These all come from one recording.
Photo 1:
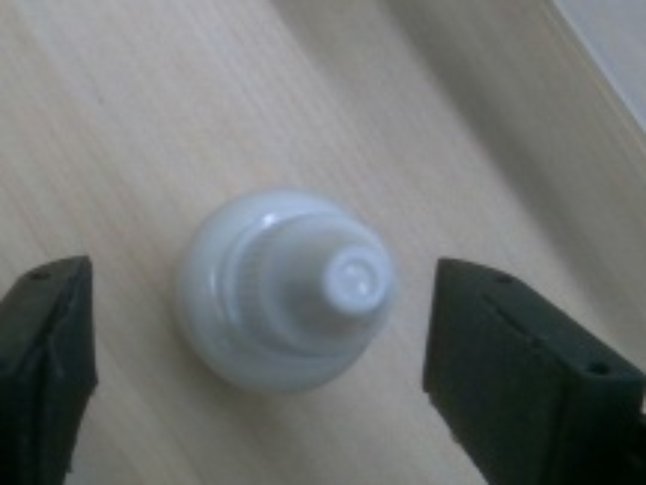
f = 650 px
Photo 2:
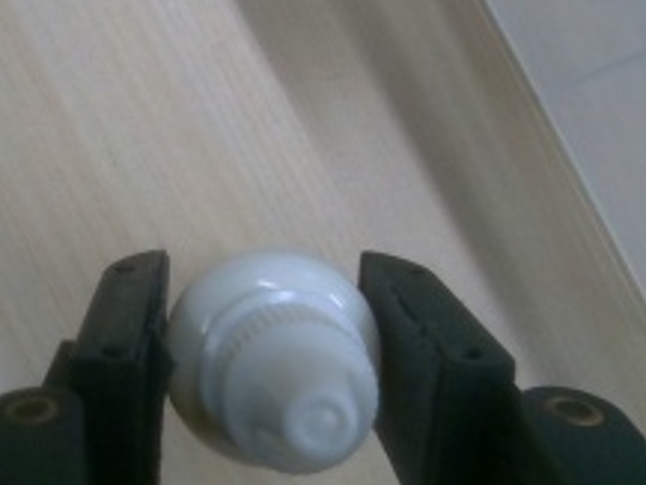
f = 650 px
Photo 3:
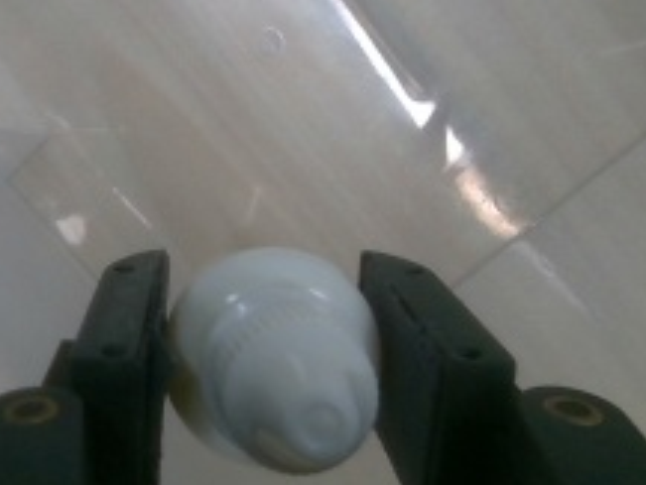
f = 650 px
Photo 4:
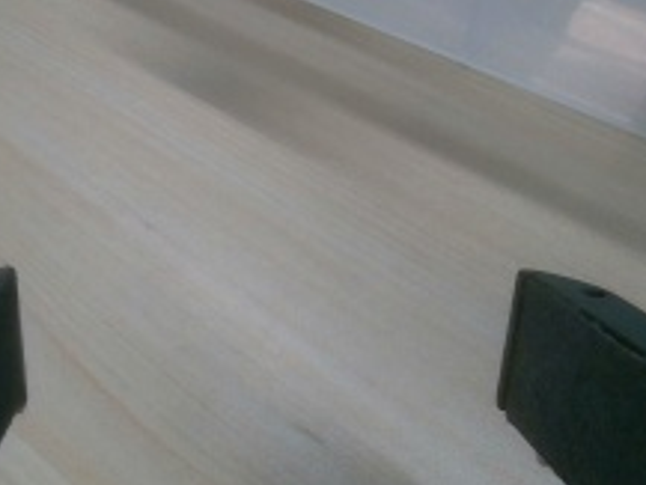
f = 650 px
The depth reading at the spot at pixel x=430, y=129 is 19.4 centimeters.
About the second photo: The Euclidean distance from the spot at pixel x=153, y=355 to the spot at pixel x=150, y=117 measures 8.9 centimeters.
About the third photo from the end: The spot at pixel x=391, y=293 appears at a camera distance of 9.4 centimeters.
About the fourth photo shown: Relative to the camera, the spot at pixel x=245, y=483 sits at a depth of 13.6 centimeters.
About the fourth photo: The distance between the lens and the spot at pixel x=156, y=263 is 16.6 centimeters.
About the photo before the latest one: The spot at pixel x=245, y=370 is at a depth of 7.6 centimeters.
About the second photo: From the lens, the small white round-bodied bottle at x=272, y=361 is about 7.5 centimeters away.
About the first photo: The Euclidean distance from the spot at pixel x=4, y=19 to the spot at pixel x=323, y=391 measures 10.9 centimeters.
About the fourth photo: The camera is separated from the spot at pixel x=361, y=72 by 20.8 centimeters.
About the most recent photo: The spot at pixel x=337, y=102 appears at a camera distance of 20.0 centimeters.
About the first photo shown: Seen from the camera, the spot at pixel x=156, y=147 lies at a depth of 14.0 centimeters.
